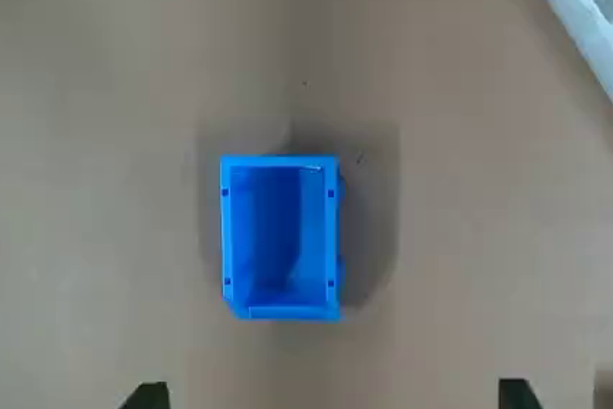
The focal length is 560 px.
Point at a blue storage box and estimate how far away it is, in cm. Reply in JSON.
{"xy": [279, 200], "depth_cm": 61.2}
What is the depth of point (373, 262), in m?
0.616
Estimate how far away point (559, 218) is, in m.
0.599
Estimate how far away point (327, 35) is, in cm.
58.9
